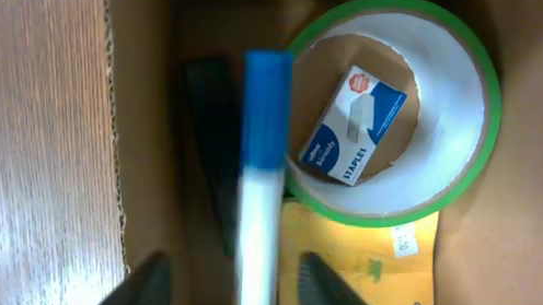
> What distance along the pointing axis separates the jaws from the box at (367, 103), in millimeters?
89
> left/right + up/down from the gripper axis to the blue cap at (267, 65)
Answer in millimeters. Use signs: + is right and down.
(9, -47)
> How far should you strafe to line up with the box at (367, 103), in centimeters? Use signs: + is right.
6.2
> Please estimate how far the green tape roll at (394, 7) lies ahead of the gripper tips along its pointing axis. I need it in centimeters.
6.5
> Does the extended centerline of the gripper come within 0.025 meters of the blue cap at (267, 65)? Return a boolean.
False
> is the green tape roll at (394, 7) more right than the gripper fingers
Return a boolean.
True
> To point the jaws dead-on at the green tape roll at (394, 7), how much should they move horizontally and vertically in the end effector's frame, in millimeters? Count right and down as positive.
(57, -61)
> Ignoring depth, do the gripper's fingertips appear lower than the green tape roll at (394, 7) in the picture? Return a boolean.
True
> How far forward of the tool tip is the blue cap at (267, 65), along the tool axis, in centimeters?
2.9
